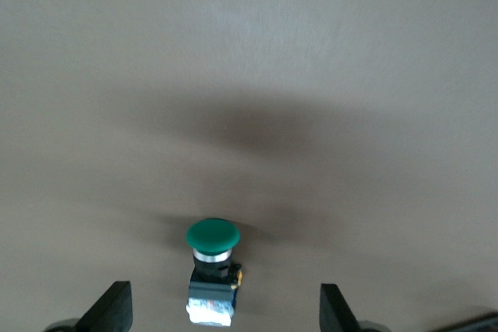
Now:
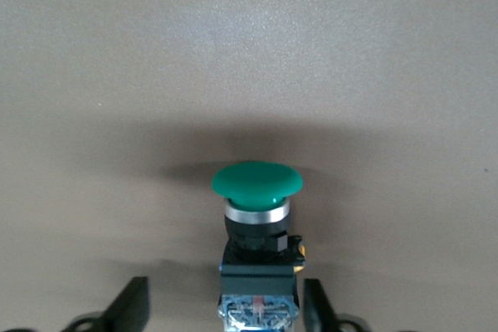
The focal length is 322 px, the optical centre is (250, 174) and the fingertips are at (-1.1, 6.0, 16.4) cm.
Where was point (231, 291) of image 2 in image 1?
[195, 297]
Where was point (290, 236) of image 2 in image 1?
[234, 264]
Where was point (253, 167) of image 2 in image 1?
[212, 225]
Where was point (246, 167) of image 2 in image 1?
[207, 226]
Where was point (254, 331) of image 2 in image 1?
[208, 321]
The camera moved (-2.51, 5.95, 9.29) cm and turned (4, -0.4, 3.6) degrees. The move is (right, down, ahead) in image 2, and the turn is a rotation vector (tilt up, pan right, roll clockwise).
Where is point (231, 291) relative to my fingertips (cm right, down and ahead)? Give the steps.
In image 1: (195, 297)
Lens distortion: small
With the camera's turn undone = (195, 297) rotated by (-4, 0.4, -3.6) degrees = (204, 327)
Shift in y = 327 - 291 = 36 px
Pixels from centre = 327 - 174 = 153 px
Depth = (focal length × move down - pixels from centre × move ahead) / shift = (322 × 5.95 - 153 × 9.29) / 36 = (1915.9 - 1421.37) / 36 = 494.53 / 36 = 13.7 cm
Right of the camera = (x - centre x) × depth / focal length = (231 - 250) × 13.7 / 322 = -0.8 cm
Down from the camera = (y - centre y) × depth / focal length = (291 - 174) × 13.7 / 322 = 5.0 cm
Offset = (right, down, depth) - fingertips = (-0.8, 5.0, 13.7) - (-1.1, 6.0, 16.4) = (0.3, -1.0, -2.7) cm
Between the fingers? maybe
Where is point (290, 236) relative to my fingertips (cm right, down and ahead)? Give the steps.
In image 1: (234, 264)
Lens distortion: small
With the camera's turn undone = (234, 264) rotated by (-4, 0.4, -3.6) degrees = (242, 290)
Shift in y = 290 - 236 = 54 px
Pixels from centre = 290 - 174 = 116 px
Depth = (focal length × move down - pixels from centre × move ahead) / shift = (322 × 5.95 - 116 × 9.29) / 54 = (1915.9 - 1077.64) / 54 = 838.26 / 54 = 15.5 cm
Right of the camera = (x - centre x) × depth / focal length = (290 - 250) × 15.5 / 322 = 1.9 cm
Down from the camera = (y - centre y) × depth / focal length = (236 - 174) × 15.5 / 322 = 3.0 cm
Offset = (right, down, depth) - fingertips = (1.9, 3.0, 15.5) - (-1.1, 6.0, 16.4) = (3.0, -3.0, -0.9) cm
Between the fingers? no
